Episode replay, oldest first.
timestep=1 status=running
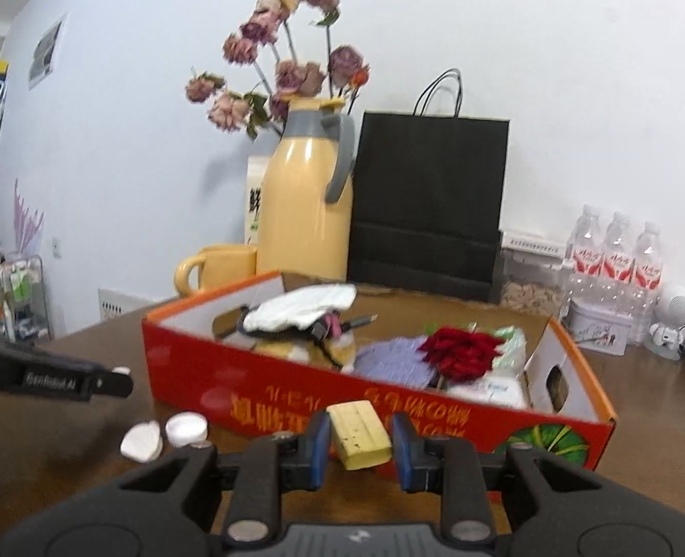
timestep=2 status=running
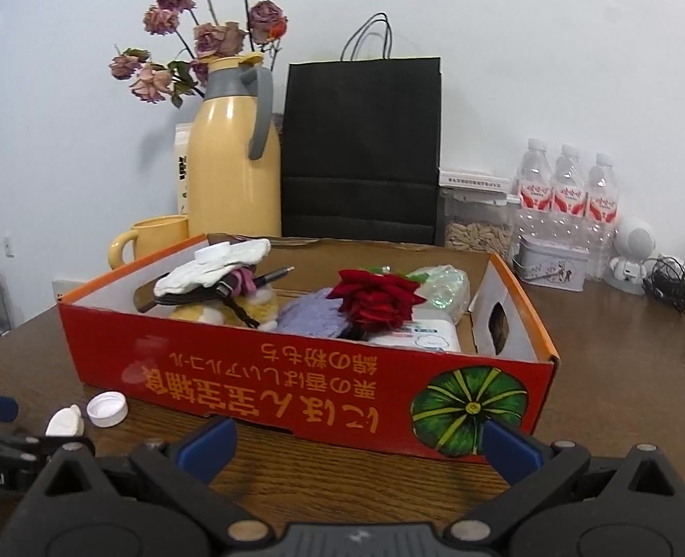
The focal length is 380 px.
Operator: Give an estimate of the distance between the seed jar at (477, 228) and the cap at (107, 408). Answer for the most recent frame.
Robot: approx. 19.5 in
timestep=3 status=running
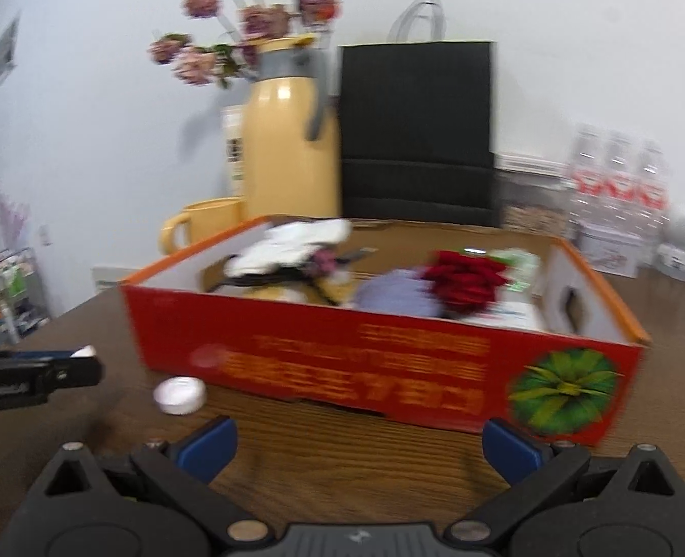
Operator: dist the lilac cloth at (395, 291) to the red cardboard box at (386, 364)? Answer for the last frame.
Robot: approx. 3.4 in
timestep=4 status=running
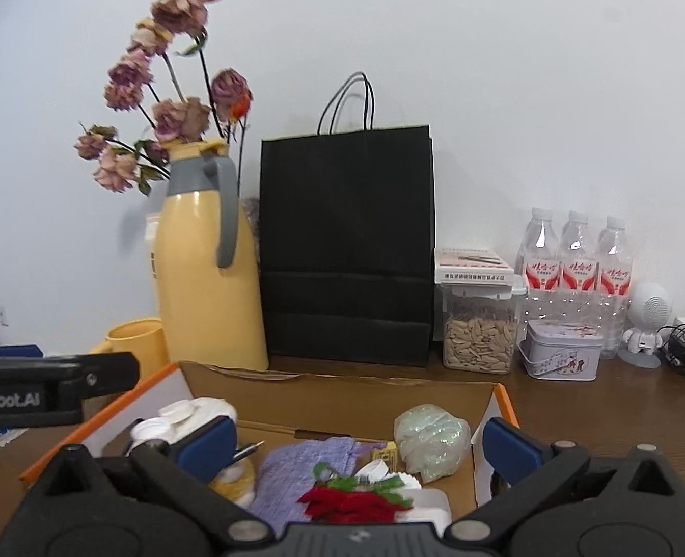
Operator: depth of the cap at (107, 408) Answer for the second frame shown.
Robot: approx. 8.0 in
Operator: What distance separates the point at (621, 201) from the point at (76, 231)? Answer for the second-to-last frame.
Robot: approx. 60.4 in
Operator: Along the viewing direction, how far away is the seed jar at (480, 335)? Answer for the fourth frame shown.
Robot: approx. 18.2 in
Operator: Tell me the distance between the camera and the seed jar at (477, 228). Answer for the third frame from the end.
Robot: approx. 20.4 in
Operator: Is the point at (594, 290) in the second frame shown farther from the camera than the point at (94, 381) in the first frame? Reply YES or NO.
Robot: YES
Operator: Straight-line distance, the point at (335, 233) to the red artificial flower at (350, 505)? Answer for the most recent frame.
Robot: approx. 15.6 in
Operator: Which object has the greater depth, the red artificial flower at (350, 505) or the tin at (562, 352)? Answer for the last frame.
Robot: the tin
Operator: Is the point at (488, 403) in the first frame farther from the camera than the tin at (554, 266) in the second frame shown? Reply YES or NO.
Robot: NO
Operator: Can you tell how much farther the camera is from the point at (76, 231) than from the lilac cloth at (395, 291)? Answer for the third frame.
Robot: approx. 33.3 in
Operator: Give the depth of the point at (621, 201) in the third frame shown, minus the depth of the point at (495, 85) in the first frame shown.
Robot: -4.5 in
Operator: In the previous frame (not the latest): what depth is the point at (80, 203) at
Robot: approx. 41.6 in
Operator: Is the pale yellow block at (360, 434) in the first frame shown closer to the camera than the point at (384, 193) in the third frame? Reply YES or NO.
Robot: YES
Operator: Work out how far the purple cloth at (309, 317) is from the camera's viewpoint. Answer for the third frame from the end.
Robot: approx. 10.0 in
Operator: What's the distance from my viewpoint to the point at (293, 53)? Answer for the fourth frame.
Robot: approx. 23.0 in
